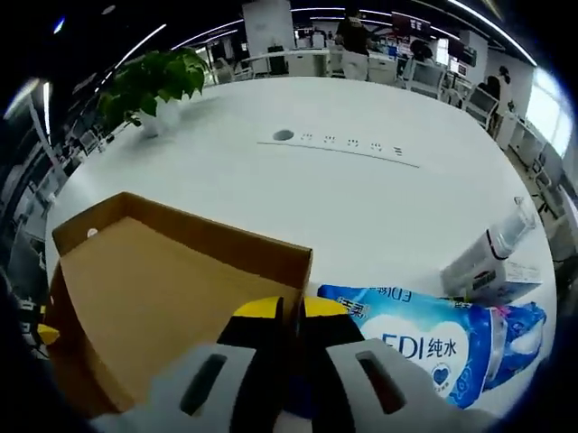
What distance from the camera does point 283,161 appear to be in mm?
286

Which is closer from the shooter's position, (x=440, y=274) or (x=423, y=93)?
(x=440, y=274)

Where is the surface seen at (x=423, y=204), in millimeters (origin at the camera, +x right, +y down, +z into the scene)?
(178, -12, 209)

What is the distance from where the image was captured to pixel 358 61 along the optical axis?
67.45 inches

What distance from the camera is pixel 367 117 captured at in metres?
0.369

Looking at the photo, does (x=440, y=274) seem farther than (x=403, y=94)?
No

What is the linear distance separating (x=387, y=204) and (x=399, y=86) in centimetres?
259.5

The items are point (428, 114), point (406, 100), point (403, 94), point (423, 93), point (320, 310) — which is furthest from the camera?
point (423, 93)

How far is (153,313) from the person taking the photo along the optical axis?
0.122 metres

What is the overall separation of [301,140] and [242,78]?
3754mm

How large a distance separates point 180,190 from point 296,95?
44.2 cm

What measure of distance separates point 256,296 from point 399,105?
0.595 meters

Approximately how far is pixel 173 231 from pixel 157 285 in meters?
0.062

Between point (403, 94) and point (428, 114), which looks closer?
point (428, 114)

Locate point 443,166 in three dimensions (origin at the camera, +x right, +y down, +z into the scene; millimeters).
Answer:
(278, -85, 253)

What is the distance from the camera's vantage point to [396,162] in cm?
26.4

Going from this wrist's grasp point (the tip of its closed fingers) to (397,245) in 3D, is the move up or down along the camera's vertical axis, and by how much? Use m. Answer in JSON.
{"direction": "up", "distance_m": 0.020}

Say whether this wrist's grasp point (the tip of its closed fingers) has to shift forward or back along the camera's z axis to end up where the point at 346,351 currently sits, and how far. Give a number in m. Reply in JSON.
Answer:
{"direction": "back", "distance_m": 0.071}

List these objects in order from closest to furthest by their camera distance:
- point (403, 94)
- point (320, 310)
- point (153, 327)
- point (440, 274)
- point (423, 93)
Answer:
1. point (320, 310)
2. point (153, 327)
3. point (440, 274)
4. point (403, 94)
5. point (423, 93)

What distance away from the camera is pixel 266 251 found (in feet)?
0.463

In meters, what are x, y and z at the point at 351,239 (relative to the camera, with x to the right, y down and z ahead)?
(0.065, 0.028, 0.193)

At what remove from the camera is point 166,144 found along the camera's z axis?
406mm

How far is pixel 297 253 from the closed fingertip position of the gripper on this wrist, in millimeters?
28

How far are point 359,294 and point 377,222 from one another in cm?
10.8

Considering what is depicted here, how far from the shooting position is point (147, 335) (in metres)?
0.106

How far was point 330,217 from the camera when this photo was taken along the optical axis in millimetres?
212

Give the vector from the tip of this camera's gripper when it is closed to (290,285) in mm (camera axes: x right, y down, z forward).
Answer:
(-11, 3, 19)
